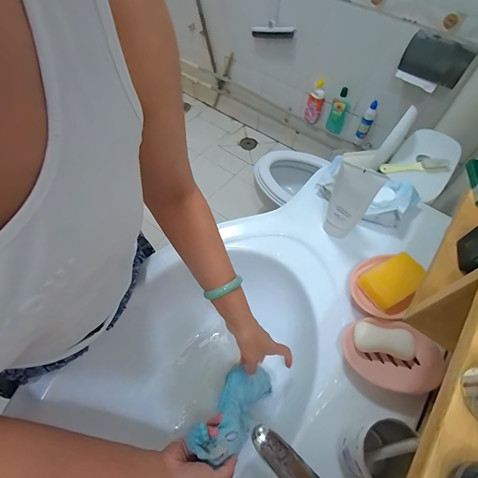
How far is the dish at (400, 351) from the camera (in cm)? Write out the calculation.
Opposite edges: (342, 331), (442, 380)
True size ≈ 17.8 cm
Size in pixels = √((442 − 342)² + (380 − 331)²) = 111 px
Focal length ≈ 290 px
Depth = focal length × true size / size in pixels = 290 × 17.8 / 111 = 46.5 cm
